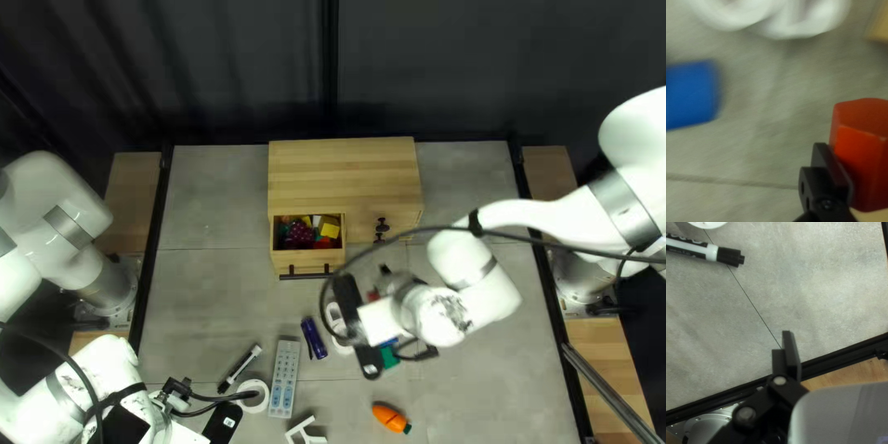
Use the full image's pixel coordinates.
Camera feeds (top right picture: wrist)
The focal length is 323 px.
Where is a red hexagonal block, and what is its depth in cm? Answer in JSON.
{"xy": [878, 152], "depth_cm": 13.1}
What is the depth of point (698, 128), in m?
0.26
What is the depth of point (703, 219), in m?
0.31
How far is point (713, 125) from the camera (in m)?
0.27
